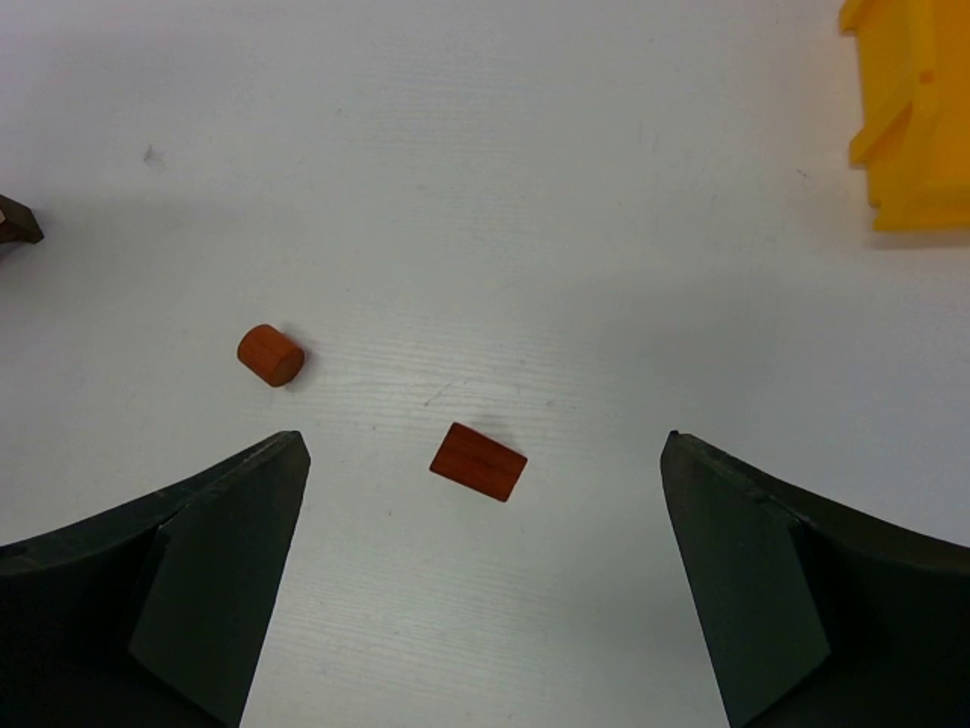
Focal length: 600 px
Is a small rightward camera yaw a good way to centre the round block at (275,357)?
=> No
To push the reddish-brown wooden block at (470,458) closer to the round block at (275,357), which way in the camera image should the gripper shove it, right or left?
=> Left
